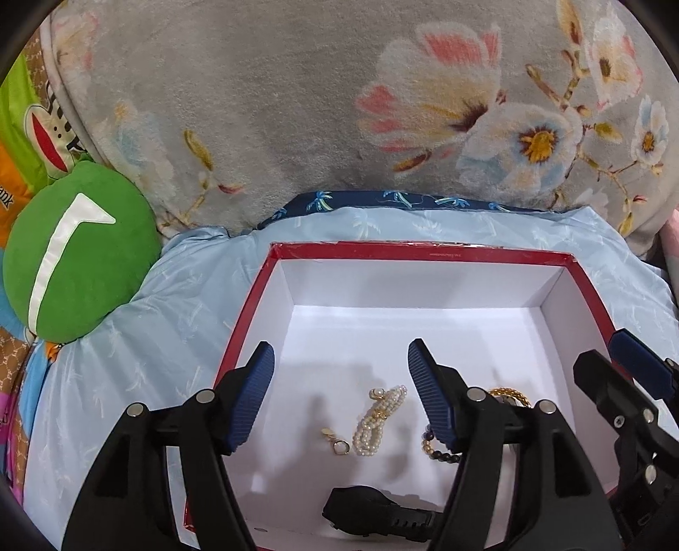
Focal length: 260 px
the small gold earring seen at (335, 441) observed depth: 19 centimetres
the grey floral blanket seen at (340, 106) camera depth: 26 centimetres
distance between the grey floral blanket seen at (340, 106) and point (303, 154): 8 centimetres
